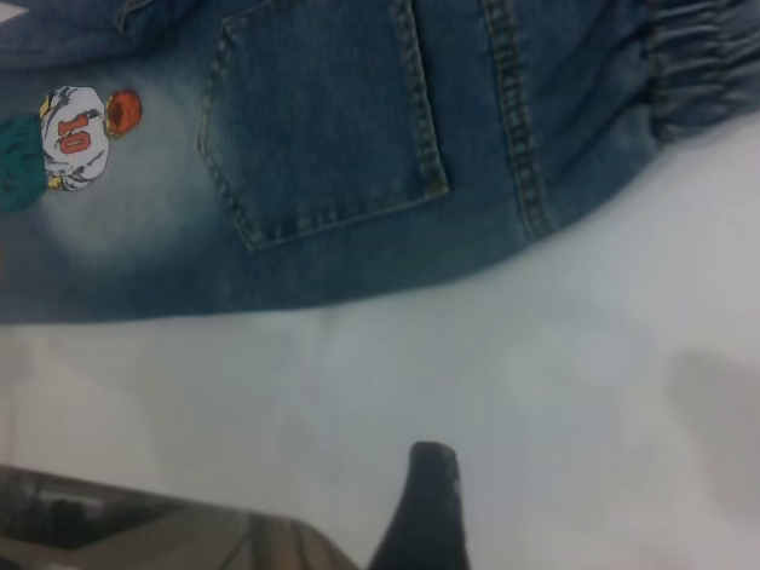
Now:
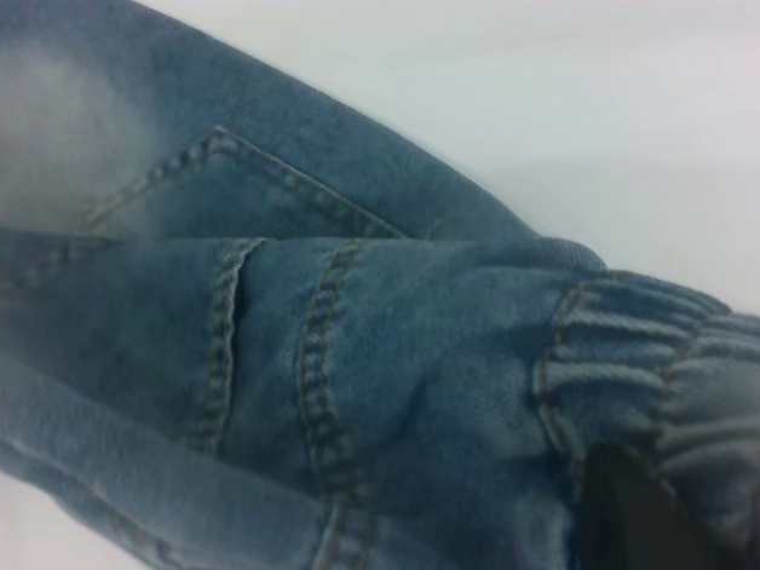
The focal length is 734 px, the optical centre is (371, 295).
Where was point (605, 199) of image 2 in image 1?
out of view
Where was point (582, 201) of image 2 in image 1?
out of view
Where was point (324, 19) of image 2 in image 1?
out of view
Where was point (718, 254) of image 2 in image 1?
out of view
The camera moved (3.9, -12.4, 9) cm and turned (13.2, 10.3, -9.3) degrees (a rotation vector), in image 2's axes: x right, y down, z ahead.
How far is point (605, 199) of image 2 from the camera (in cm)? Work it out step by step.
In image 1: out of view, so can't triangulate
Estimated depth ≈ 22.2 cm
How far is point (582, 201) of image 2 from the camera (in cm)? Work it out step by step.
In image 1: out of view, so can't triangulate
Estimated depth ≈ 22.4 cm
